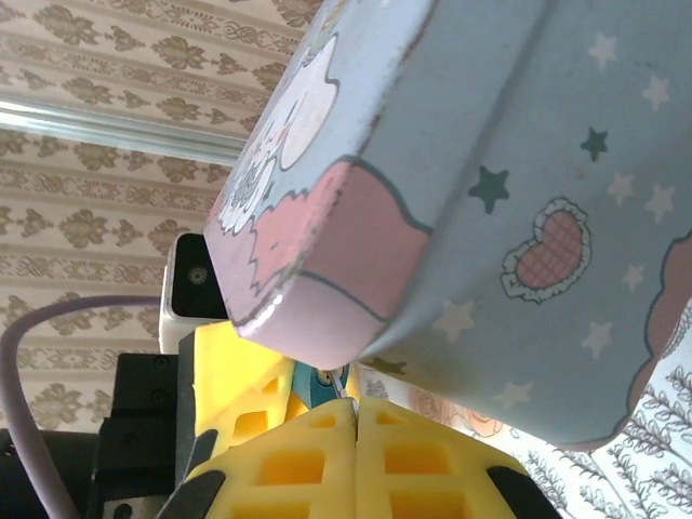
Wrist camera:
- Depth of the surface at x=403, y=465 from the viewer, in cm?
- Somewhere near 7.1cm.
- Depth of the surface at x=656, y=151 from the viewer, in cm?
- 7.0cm.
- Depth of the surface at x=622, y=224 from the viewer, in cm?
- Depth: 7.0cm.
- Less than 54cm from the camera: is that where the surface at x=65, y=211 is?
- No
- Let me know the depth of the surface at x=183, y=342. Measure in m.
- The surface at x=183, y=342 sits about 0.153m away.
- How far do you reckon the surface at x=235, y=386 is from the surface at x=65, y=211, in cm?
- I get 73.8cm.
